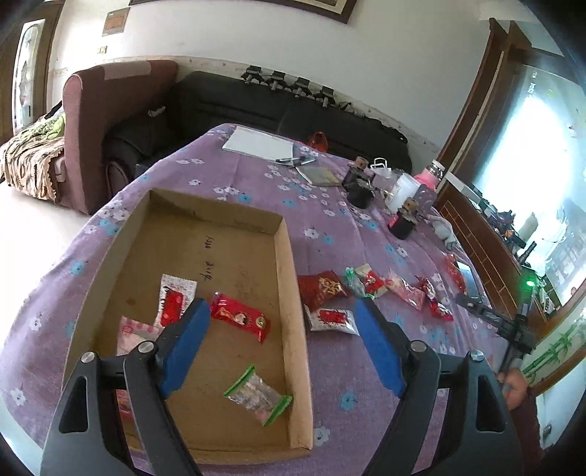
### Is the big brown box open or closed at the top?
The box is open at the top.

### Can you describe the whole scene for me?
A table with a purple floral cover holds an open brown box with several colourful packets in it, and more packets lie on the table to its right. Black gripper fingers with blue pads reach in from the bottom, and another gripper is held up by a hand on the right. Behind the table is a dark sofa, with cups and other small items near the table's far end.

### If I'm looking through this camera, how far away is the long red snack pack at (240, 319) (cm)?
~21.1cm

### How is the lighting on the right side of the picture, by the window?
Very bright and overexposed.

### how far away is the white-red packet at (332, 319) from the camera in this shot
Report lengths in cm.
~25.6cm

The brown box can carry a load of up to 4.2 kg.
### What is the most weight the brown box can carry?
4.2 kg

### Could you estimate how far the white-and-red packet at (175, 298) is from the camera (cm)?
~20.6cm

